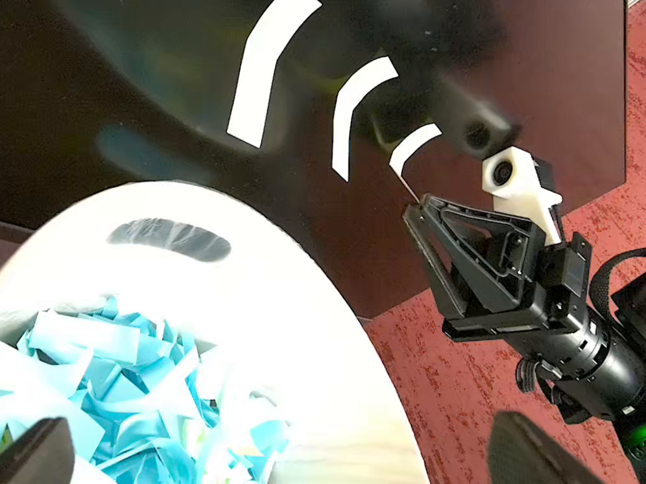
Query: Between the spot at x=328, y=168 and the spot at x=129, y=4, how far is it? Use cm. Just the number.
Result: 16.6
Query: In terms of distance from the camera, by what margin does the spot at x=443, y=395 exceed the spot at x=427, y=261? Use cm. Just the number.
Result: 57.5
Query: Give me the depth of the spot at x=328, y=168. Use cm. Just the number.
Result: 30.0
